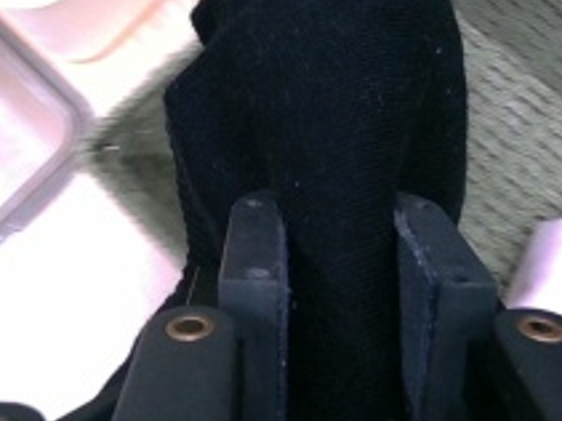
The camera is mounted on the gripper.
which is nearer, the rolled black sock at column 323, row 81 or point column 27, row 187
rolled black sock at column 323, row 81

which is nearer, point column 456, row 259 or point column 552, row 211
point column 456, row 259

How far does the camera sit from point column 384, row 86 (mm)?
94

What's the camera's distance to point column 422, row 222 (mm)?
93

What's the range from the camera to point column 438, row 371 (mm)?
79

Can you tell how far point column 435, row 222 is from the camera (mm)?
93

